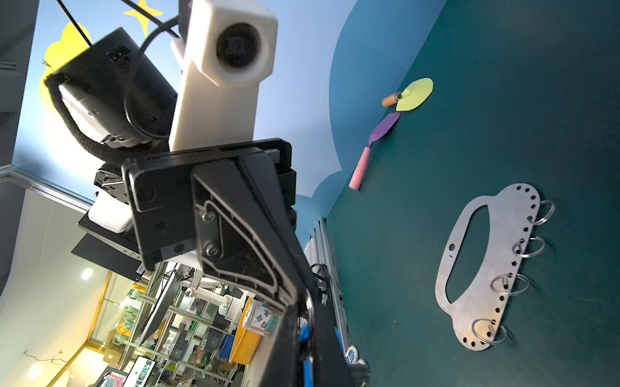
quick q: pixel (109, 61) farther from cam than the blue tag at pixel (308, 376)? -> yes
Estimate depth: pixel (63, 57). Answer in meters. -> 0.622 m
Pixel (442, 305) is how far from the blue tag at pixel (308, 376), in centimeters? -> 25.3 cm
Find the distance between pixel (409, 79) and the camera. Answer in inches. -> 24.0 in
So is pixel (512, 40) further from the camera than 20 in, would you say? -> no
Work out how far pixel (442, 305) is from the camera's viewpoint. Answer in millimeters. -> 274 mm
